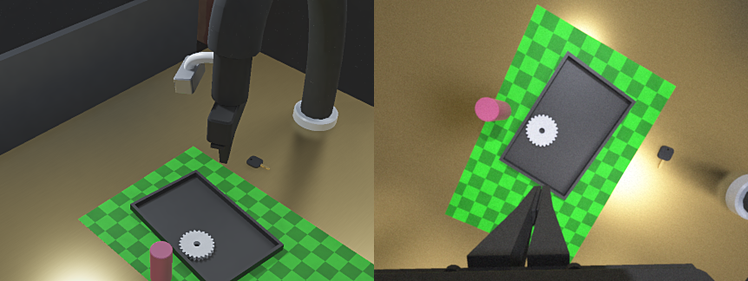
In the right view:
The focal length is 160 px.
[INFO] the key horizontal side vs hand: right
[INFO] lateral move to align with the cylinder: left by 81 millimeters
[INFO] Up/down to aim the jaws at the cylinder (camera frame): up
